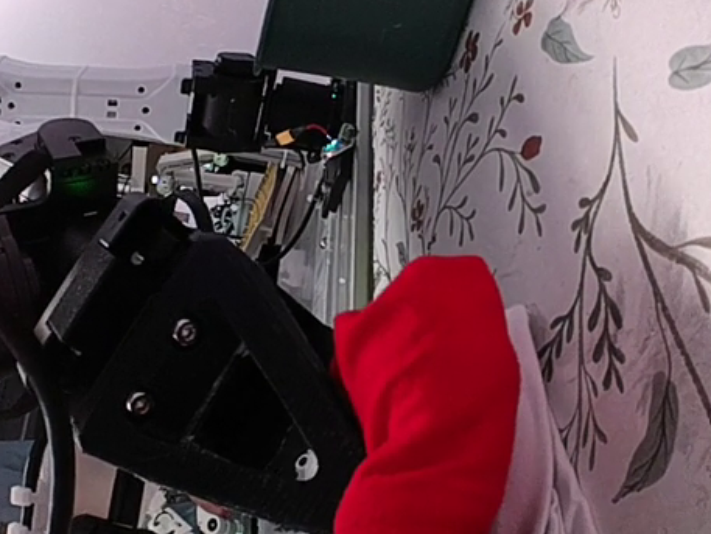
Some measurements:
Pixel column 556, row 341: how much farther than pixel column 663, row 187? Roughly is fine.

Roughly 3 cm.

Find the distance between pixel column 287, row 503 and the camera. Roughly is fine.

It's about 9 cm away.

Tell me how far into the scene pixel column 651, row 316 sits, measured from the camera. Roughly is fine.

About 8 cm from the camera.

